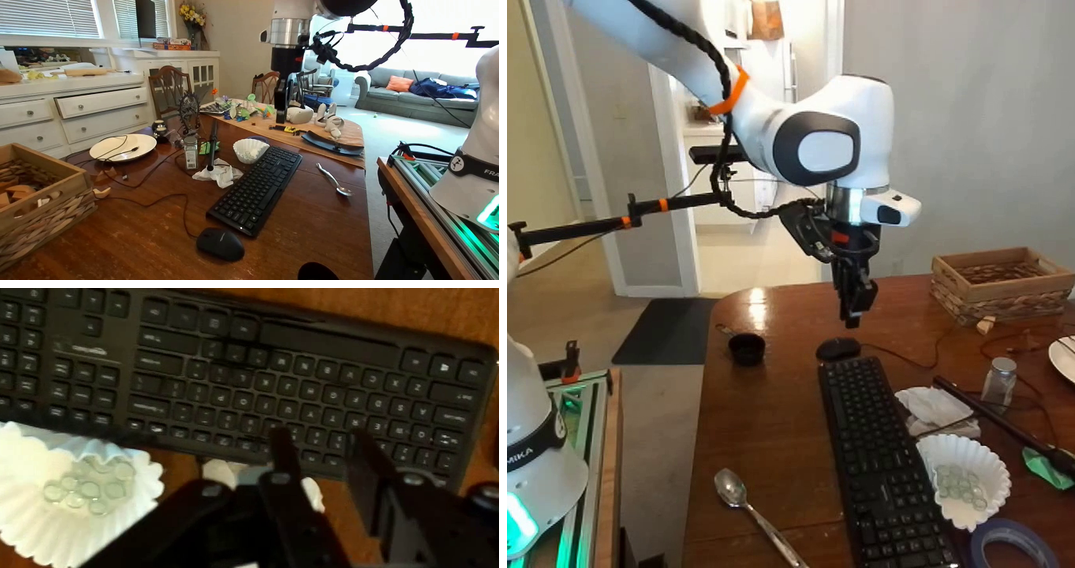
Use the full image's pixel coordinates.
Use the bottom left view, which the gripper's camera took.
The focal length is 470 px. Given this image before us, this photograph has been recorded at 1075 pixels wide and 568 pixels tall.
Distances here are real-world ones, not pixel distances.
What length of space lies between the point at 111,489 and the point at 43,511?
0.212ft

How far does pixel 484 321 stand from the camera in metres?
0.389

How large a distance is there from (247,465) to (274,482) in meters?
0.294

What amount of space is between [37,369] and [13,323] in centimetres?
4.0

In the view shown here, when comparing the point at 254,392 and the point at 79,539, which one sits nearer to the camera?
the point at 254,392

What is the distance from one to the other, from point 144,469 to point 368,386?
0.196m

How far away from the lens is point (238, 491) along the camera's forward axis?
0.131 meters

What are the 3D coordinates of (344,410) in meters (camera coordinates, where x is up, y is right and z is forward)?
(0.014, 0.078, 0.394)

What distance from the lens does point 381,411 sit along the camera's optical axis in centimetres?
39.2

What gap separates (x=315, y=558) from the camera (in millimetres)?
91

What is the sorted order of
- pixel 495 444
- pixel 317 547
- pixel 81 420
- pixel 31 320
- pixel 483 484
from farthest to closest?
pixel 495 444 > pixel 81 420 > pixel 31 320 > pixel 483 484 > pixel 317 547

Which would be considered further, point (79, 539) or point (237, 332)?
point (79, 539)

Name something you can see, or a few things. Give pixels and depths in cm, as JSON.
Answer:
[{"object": "white fluted bowl", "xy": [75, 492], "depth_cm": 43.2}, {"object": "long black keyboard", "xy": [215, 363], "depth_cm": 37.8}]

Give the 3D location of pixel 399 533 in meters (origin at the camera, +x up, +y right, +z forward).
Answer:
(-0.026, 0.038, 0.122)

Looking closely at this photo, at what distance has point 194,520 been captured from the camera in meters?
0.108

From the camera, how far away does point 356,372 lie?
38.3 cm

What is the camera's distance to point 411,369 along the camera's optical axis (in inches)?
15.11

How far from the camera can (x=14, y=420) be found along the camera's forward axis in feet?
1.274
